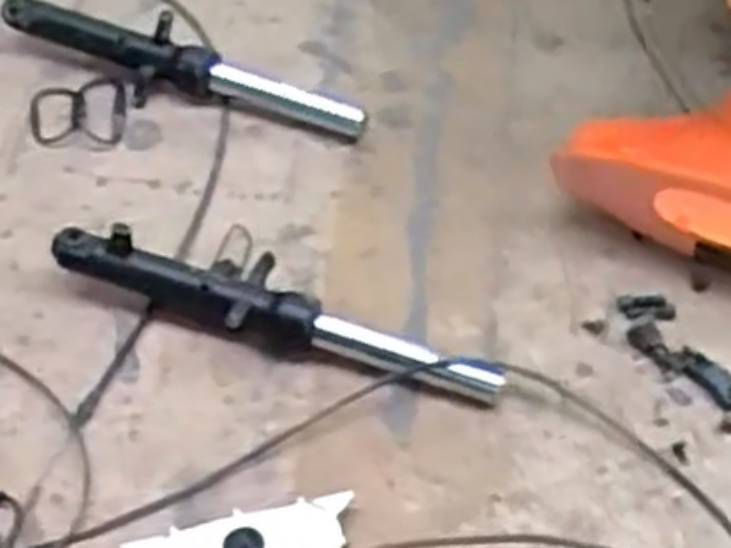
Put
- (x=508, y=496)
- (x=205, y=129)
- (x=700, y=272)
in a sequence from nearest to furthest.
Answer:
1. (x=508, y=496)
2. (x=700, y=272)
3. (x=205, y=129)

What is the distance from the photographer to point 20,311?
3.084 ft

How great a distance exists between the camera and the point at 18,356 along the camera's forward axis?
35.97 inches

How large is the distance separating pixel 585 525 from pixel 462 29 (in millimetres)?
504

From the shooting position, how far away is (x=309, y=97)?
1.049m

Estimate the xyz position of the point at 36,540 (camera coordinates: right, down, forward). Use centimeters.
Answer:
(-22.1, 17.8, 82.1)

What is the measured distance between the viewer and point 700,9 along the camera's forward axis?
114.1 cm

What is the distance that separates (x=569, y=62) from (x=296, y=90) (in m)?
0.248

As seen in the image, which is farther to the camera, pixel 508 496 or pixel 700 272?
pixel 700 272

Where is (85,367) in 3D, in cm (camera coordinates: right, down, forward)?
(-20.6, 6.9, 90.5)

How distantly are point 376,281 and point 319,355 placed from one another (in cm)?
9.0

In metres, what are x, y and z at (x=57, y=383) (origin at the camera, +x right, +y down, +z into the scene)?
(-0.226, 0.080, 0.904)

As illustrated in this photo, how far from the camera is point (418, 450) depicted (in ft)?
2.845

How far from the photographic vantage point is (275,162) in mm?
1027

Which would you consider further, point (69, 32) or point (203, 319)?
point (69, 32)

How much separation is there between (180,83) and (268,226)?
159 millimetres

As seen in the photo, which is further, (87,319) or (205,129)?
(205,129)

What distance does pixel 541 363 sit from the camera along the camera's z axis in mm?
916

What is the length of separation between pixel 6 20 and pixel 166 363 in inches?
14.58

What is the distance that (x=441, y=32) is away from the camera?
113.7 cm

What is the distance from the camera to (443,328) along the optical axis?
3.086 ft

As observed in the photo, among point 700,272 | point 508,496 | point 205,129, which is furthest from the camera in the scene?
point 205,129

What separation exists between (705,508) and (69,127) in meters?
0.592
